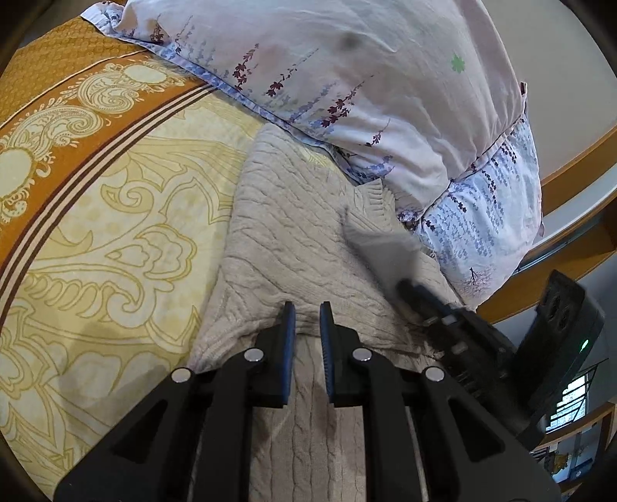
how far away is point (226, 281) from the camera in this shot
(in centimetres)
I'd say 10.1 cm.
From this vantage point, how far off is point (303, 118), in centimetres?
It's about 21.5 cm away.
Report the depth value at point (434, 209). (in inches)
Roughly 13.8 in from the viewpoint.
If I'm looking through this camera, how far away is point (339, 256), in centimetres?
17.3 cm from the camera.
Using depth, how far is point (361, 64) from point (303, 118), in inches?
About 3.2 in, straight-line.
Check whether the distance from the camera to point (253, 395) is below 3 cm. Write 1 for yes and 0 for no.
0
